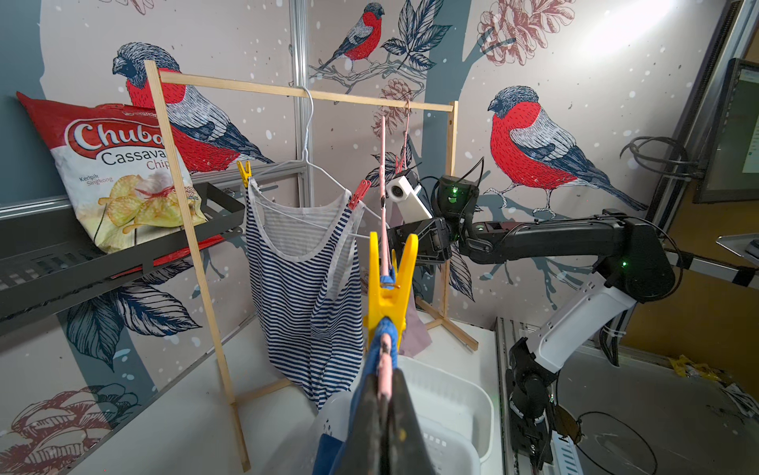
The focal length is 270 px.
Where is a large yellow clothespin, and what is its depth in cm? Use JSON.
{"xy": [388, 301], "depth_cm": 11.3}
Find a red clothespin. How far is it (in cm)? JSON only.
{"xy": [357, 198], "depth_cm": 47.1}
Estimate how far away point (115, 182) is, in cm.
41.9
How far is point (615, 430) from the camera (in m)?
0.566
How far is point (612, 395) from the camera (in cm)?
64.0
